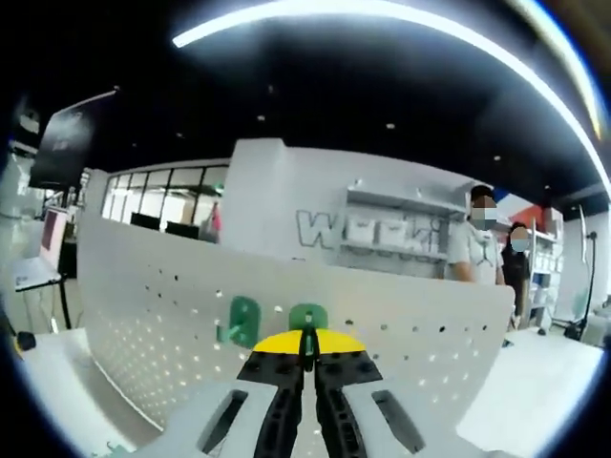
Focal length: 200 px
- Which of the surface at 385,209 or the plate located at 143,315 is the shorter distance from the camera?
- The plate located at 143,315
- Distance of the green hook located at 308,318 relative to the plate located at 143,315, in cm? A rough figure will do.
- 20 cm
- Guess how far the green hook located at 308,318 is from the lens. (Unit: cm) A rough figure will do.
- 13 cm
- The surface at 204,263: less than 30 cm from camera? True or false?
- True
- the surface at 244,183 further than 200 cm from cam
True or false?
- True
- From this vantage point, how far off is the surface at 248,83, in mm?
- 1742 mm
